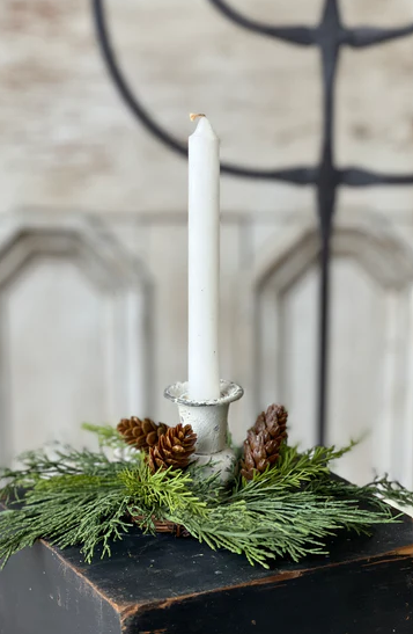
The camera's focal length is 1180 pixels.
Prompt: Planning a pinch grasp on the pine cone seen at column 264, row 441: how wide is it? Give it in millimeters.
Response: 24 mm

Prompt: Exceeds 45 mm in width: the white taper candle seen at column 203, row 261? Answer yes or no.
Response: No

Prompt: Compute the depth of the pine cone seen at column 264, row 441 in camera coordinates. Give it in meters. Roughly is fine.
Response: 0.80 m

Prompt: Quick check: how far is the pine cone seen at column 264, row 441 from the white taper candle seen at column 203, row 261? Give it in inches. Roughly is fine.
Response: 5 in

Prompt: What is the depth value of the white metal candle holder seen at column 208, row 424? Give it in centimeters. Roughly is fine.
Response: 80 cm

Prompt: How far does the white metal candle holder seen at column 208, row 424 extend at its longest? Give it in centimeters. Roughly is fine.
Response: 7 cm

